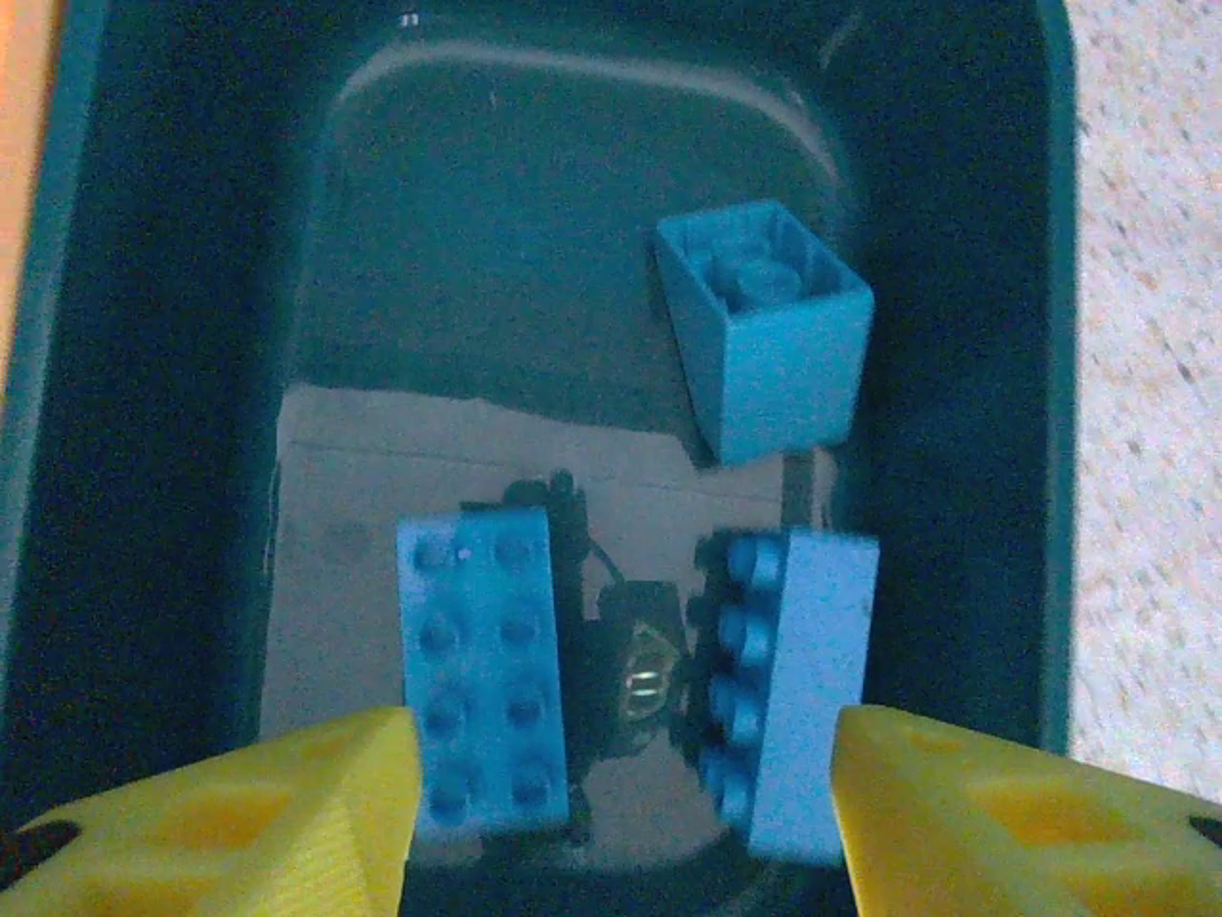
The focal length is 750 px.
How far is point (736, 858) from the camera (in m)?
0.175
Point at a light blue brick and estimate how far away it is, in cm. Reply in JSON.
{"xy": [770, 314], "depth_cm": 14.7}
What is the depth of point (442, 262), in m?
0.177
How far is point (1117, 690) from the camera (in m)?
0.194
